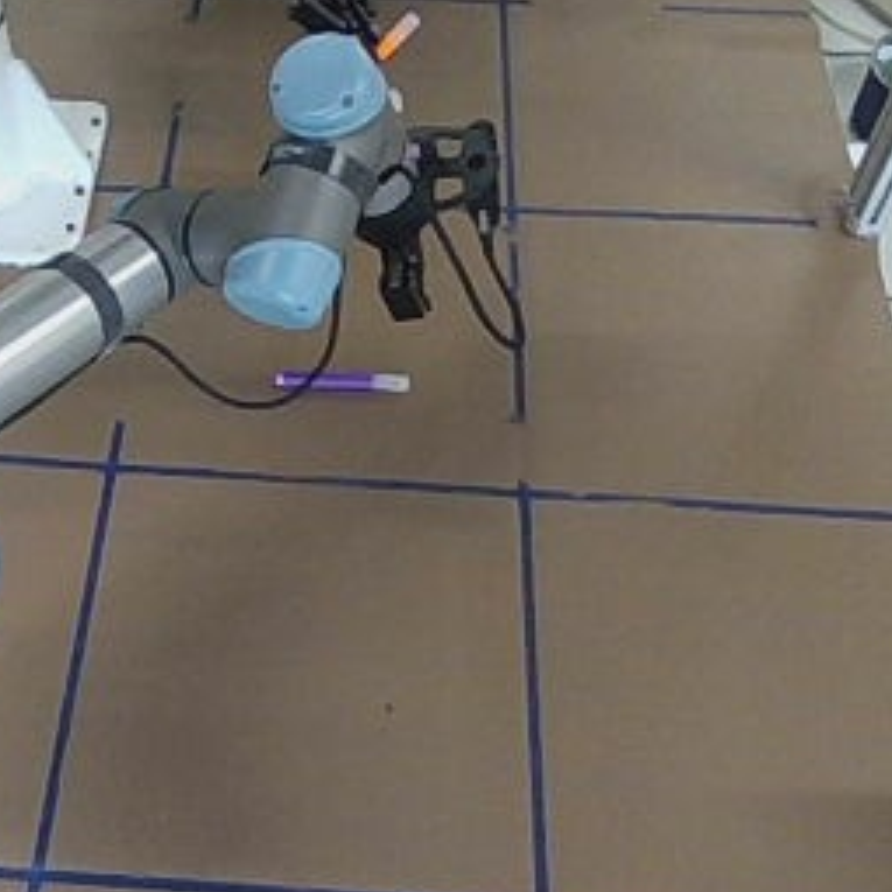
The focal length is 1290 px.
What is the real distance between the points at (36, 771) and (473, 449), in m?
0.518
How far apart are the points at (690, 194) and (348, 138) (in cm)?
73.1
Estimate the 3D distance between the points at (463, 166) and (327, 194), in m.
0.166
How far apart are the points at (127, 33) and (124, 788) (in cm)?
102.9
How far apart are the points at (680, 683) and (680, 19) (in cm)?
98.5
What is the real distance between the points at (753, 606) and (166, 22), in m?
1.046
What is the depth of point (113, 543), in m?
1.204
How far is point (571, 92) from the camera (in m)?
1.584
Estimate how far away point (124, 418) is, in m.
1.294
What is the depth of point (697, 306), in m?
1.385
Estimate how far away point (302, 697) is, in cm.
111.5
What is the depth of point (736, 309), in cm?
138.2
